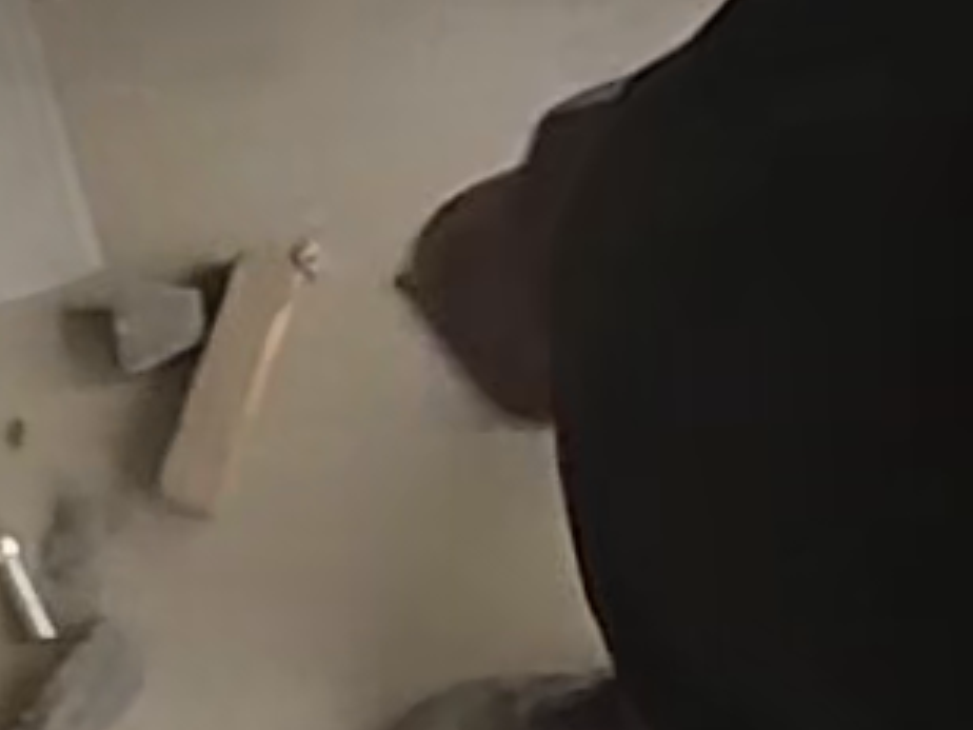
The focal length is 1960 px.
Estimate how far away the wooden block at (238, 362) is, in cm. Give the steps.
Edges: (295, 242), (183, 513)
True size ≈ 21.8 cm
Size in pixels = √((295 − 183)² + (513 − 242)²) = 293 px
Distance from the camera = focal length × true size ÷ size in pixels = 1960 × 21.8 ÷ 293 = 145.8 cm
